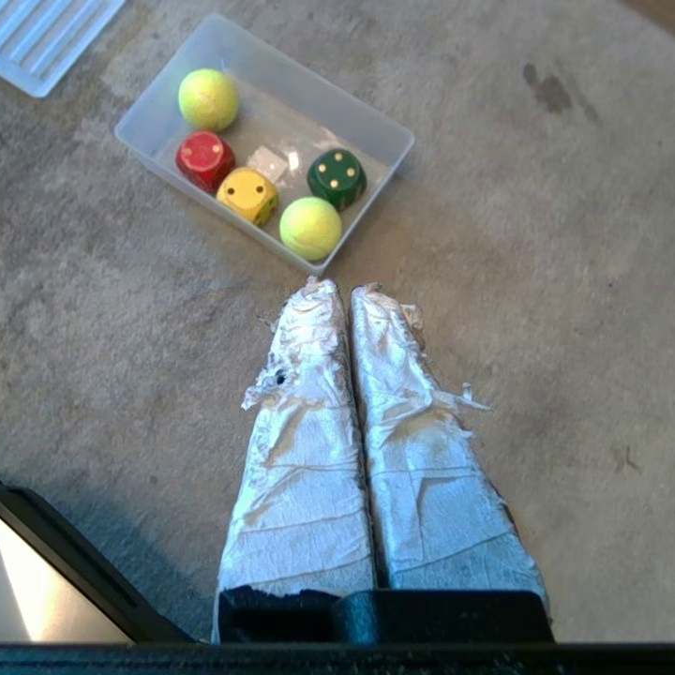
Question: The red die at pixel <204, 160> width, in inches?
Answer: That'd be about 2 in.

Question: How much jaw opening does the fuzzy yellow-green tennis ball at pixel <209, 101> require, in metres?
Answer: Around 0.07 m across.

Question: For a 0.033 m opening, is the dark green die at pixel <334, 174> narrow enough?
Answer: No.

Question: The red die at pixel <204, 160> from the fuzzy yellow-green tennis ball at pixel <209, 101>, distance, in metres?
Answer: Roughly 0.07 m.

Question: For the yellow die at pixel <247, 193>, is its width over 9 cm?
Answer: No.

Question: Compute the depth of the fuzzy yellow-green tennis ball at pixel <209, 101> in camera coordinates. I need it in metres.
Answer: It's 0.65 m away.

